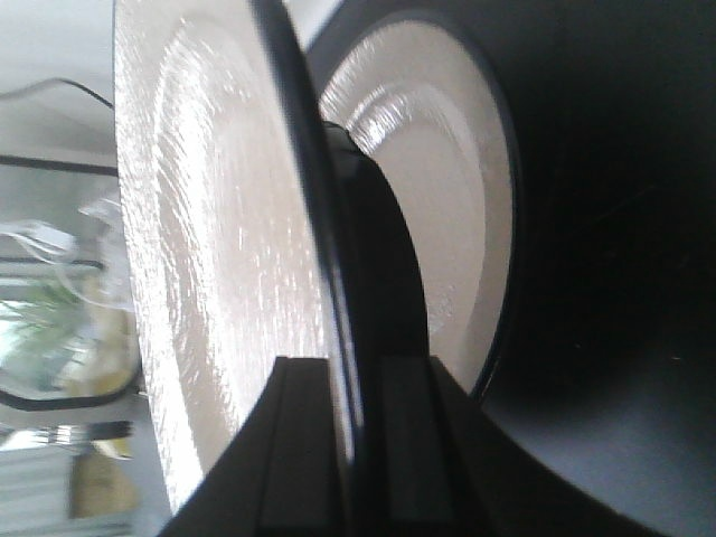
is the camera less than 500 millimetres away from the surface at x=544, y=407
yes
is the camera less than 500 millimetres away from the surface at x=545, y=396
yes
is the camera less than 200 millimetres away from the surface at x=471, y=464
yes
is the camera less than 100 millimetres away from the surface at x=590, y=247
no
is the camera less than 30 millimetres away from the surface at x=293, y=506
no
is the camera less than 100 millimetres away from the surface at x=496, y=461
yes
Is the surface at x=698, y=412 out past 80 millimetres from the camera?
yes
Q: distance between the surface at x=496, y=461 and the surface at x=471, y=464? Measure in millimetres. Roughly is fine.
4
